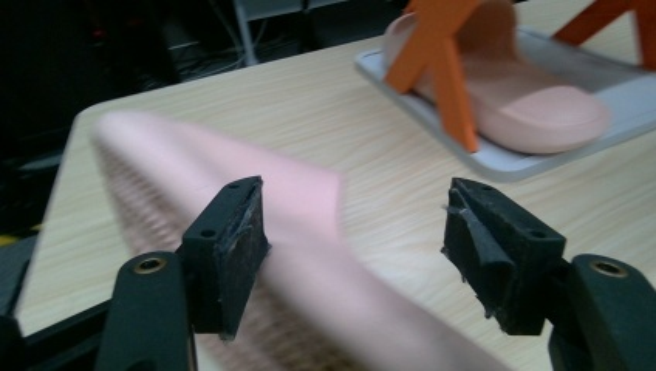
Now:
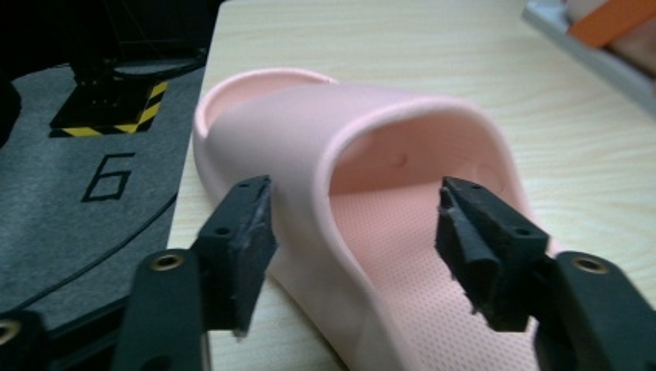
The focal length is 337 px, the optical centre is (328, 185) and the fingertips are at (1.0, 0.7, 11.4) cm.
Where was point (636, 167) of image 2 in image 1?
[427, 204]
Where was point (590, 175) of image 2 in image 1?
[392, 221]
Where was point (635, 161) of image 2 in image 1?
[427, 198]
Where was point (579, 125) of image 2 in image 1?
[390, 172]
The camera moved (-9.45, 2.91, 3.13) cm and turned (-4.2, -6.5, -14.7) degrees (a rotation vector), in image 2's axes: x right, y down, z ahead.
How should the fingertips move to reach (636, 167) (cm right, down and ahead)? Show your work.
Match in image 1: (427, 204)
Lens distortion: small
Corrected for the turn = (427, 204) rotated by (4.2, 6.5, 14.7) degrees = (464, 210)
Parallax in x = 464 - 636 = -172 px
Pixels from centre = 464 - 328 = 136 px
Depth = (focal length · move right - pixels from centre · move ahead) / parallax = (337 · (-9.45) - 136 · 3.13) / (-172) = (-3184.65 - 425.68) / (-172) = -3610.33 / (-172) = 21.0 cm
Right of the camera ≈ 19.4 cm
Down from the camera ≈ -1.1 cm
Offset = (right, down, depth) - fingertips = (19.4, -1.1, 21.0) - (1.0, 0.7, 11.4) = (18.4, -1.8, 9.6) cm
Between the fingers? no
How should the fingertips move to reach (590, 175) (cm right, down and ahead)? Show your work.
Match in image 1: (392, 221)
Lens distortion: small
Corrected for the turn = (392, 221) rotated by (4.2, 6.5, 14.7) degrees = (423, 217)
Parallax in x = 423 - 590 = -167 px
Pixels from centre = 423 - 328 = 95 px
Depth = (focal length · move right - pixels from centre · move ahead) / parallax = (337 · (-9.45) - 95 · 3.13) / (-167) = (-3184.65 - 297.35) / (-167) = -3482 / (-167) = 20.9 cm
Right of the camera ≈ 16.5 cm
Down from the camera ≈ -0.7 cm
Offset = (right, down, depth) - fingertips = (16.5, -0.7, 20.9) - (1.0, 0.7, 11.4) = (15.5, -1.4, 9.5) cm
Between the fingers? no
